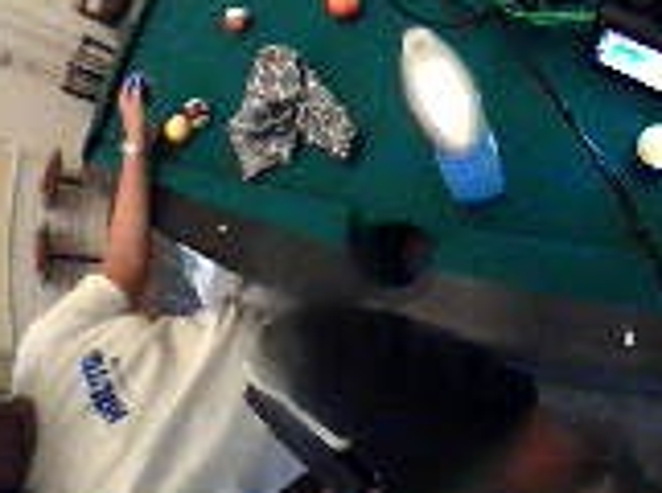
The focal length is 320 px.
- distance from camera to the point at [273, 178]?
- 532 mm
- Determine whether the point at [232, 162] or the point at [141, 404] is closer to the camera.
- The point at [141, 404]
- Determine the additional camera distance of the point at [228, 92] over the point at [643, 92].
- 387 mm
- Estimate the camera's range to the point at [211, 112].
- 635 mm
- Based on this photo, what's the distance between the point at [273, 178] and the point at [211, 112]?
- 259 mm
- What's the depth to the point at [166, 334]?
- 571 mm
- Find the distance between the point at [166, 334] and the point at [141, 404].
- 156 mm
